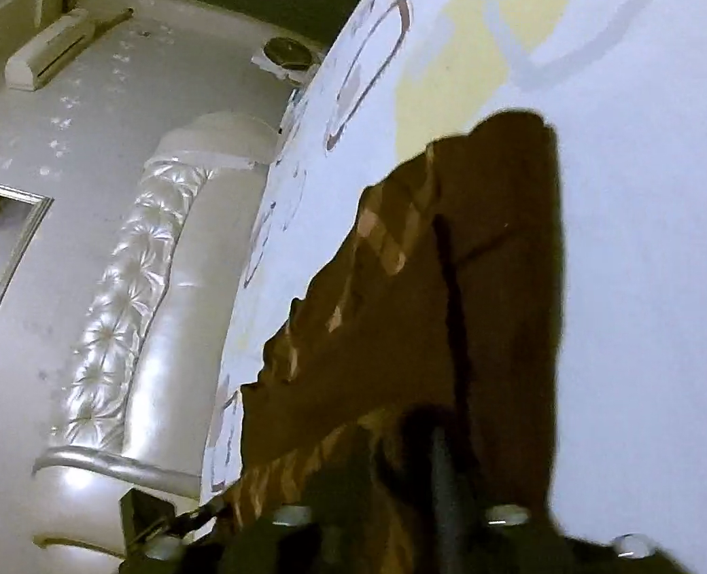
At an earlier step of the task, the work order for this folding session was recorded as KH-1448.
**Question:** Which of the two, pixel (305, 176) or pixel (84, 561), is further from the camera? Answer in a sentence.
**Answer:** Pixel (84, 561) is further away.

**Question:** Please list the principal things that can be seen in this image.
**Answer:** The image shows a brown cloth with lighter markings, a white patterned sheet, a shiny tufted piece of furniture, a long pale wall-mounted unit, and dark gripper parts.

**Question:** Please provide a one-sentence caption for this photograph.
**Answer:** A folded brown cloth lies on a patterned white surface in a room, viewed from a camera on a gripper.

**Question:** Pixel (422, 163) is it farther from camera than pixel (58, 330)? Yes or no?
**Answer:** no

**Question:** How far off is pixel (84, 561) from the tufted headboard at pixel (144, 315)? Tell me briefly.
**Answer:** Estimated: 782 mm.

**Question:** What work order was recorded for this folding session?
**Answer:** The work order recorded for this folding session was KH-1448.

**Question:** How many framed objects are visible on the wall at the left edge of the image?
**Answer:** One framed object.

